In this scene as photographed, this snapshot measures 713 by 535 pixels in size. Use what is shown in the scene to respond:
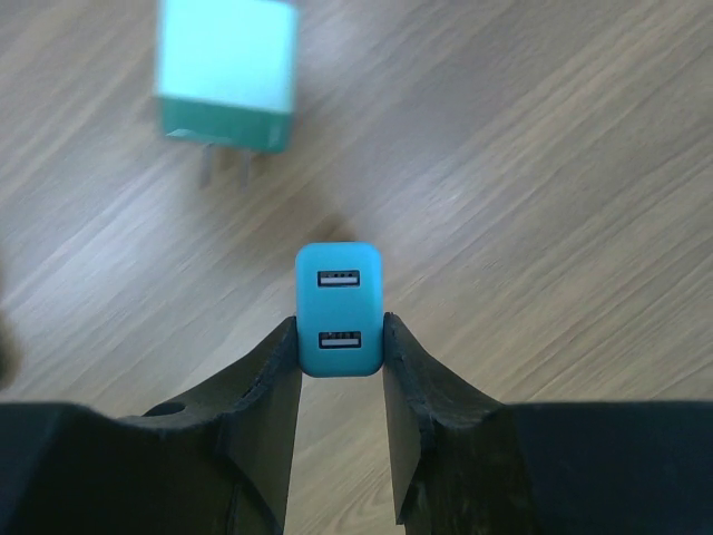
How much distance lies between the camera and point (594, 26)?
183 millimetres

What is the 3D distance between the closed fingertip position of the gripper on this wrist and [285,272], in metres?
0.052

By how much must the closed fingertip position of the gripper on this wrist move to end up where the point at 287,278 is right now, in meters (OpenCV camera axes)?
(-0.025, -0.016, 0.042)

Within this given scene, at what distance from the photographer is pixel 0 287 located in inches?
6.65

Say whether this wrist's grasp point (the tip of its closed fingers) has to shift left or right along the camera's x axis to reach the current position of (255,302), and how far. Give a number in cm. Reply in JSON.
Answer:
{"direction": "left", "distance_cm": 3.9}

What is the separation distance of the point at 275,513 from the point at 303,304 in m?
0.055

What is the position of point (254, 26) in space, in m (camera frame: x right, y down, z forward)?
(-0.032, -0.075, 0.134)

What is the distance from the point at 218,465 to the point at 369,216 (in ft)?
0.450

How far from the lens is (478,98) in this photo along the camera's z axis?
0.183 metres

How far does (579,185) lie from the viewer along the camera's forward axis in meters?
0.205

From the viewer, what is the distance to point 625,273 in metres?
0.226

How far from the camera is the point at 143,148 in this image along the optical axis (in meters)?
0.164

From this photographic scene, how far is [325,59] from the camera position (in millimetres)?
166

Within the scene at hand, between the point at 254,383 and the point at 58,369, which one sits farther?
the point at 58,369

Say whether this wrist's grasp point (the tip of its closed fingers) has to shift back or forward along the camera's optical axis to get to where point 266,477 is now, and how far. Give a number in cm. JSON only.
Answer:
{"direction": "back", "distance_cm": 5.3}

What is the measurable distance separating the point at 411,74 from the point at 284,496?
0.511ft

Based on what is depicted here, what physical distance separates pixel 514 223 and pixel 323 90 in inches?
4.10

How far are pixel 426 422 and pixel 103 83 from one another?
0.528 feet

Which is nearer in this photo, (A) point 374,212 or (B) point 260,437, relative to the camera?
(B) point 260,437

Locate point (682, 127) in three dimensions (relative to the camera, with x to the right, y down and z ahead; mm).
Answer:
(153, -68, 206)

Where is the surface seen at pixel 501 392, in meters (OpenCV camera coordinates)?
(0.077, 0.065, 0.234)

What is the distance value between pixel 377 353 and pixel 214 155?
0.100 metres

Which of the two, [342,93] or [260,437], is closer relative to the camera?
[260,437]

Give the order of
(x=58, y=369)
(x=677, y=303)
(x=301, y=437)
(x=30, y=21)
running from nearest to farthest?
1. (x=30, y=21)
2. (x=58, y=369)
3. (x=301, y=437)
4. (x=677, y=303)

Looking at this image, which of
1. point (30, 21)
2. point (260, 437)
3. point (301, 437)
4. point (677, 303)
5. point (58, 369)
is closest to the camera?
point (260, 437)

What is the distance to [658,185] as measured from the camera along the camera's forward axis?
8.40 inches

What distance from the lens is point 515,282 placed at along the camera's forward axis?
214 mm
